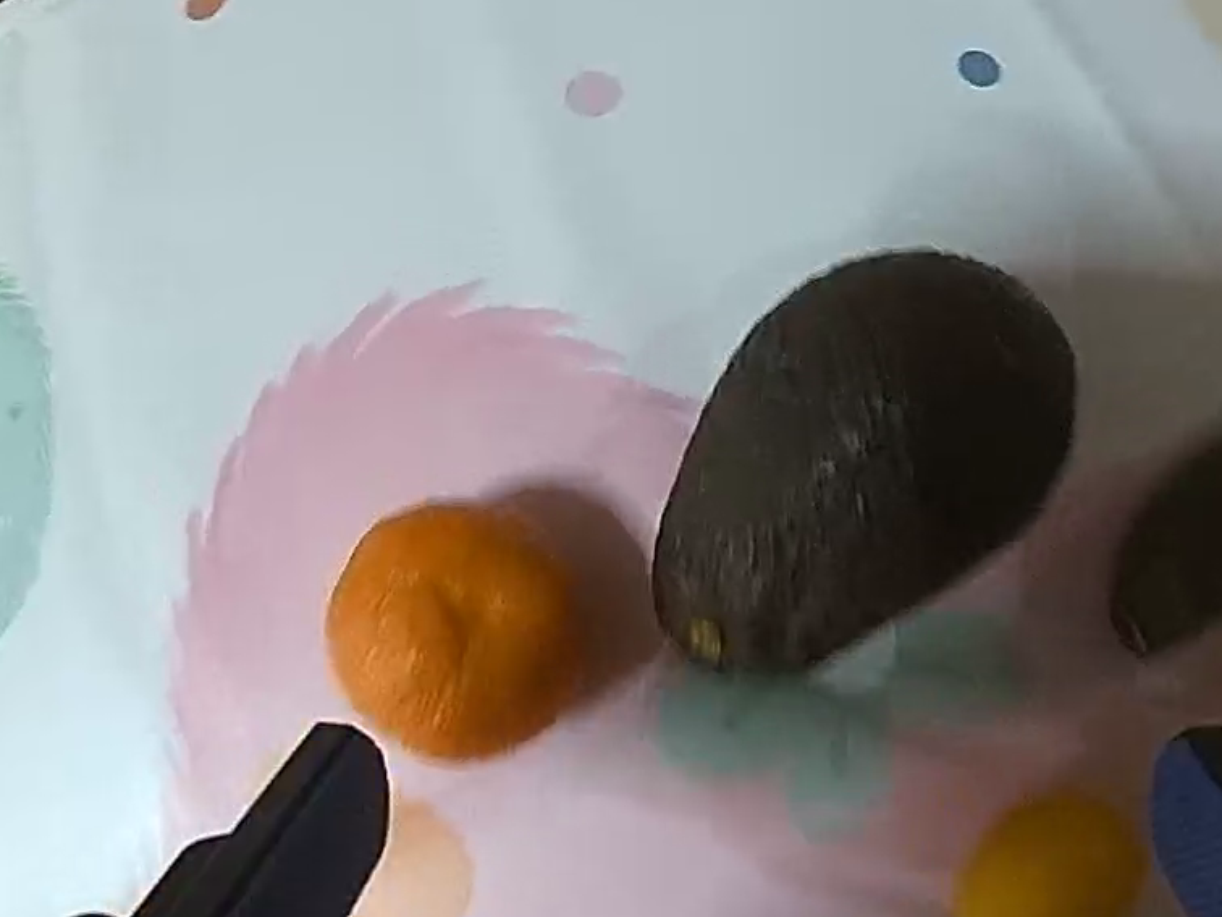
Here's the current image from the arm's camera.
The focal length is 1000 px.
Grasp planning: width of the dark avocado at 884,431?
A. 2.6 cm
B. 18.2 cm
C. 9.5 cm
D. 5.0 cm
D.
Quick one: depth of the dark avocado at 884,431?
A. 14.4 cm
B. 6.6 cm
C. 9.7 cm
A.
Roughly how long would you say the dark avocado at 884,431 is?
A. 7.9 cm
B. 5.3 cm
A.
